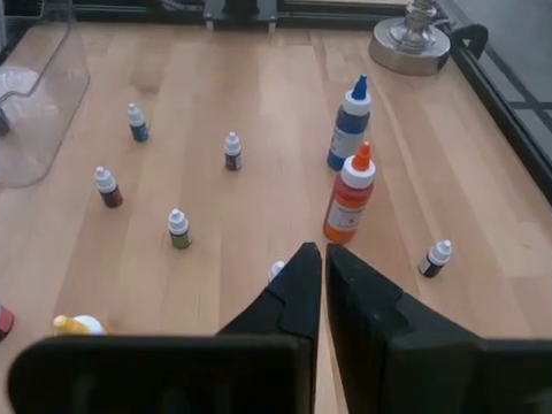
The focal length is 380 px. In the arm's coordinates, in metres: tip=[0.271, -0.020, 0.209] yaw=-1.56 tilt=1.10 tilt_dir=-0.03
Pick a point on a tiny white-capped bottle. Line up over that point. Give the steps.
Tiny white-capped bottle: pixel (436, 258)
Going straight down, the gripper lands: below the picture
Error right in the picture ≈ 0.142 m
Error up in the picture ≈ 0.136 m
Picture right, in the arm's axes = (cos(yaw), sin(yaw)) = (cos(-1.56), sin(-1.56)) = (0.011, -1.000)
Picture up, in the arm's axes = (-sin(yaw), cos(yaw)) = (1.000, 0.011)
Move = error right * picture right + error up * picture up = 0.142 * (0.011, -1.000) + 0.136 * (1.000, 0.011) = (0.138, -0.141) m
Target = tip + move = (0.271, -0.020) + (0.138, -0.141) = (0.409, -0.161) m
Distance to move = sqrt(0.138^2 + (-0.141)^2) = 0.197 m
Lined up before moving (within 0.02 m)? 0.197 >= 0.02, so no
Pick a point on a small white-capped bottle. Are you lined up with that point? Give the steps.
Small white-capped bottle: pixel (177, 224)
Going straight down, the gripper lands: below the picture
Error right in the picture ≈ -0.095 m
Error up in the picture ≈ 0.157 m
Picture right, in the arm's axes = (cos(yaw), sin(yaw)) = (cos(-1.56), sin(-1.56)) = (0.011, -1.000)
Picture up, in the arm's axes = (-sin(yaw), cos(yaw)) = (1.000, 0.011)
Move = error right * picture right + error up * picture up = -0.095 * (0.011, -1.000) + 0.157 * (1.000, 0.011) = (0.156, 0.097) m
Target = tip + move = (0.271, -0.020) + (0.156, 0.097) = (0.427, 0.077) m
Distance to move = sqrt(0.156^2 + 0.097^2) = 0.184 m
Lined up (within 0.02 m)? 0.184 >= 0.02, so no
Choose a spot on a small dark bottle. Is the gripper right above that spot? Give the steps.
Small dark bottle: pixel (106, 184)
Going straight down, the gripper lands: below the picture
Error right in the picture ≈ -0.175 m
Error up in the picture ≈ 0.204 m
Picture right, in the arm's axes = (cos(yaw), sin(yaw)) = (cos(-1.56), sin(-1.56)) = (0.011, -1.000)
Picture up, in the arm's axes = (-sin(yaw), cos(yaw)) = (1.000, 0.011)
Move = error right * picture right + error up * picture up = -0.175 * (0.011, -1.000) + 0.204 * (1.000, 0.011) = (0.202, 0.177) m
Target = tip + move = (0.271, -0.020) + (0.202, 0.177) = (0.473, 0.157) m
Distance to move = sqrt(0.202^2 + 0.177^2) = 0.269 m
Lined up (within 0.02 m)? 0.269 >= 0.02, so no
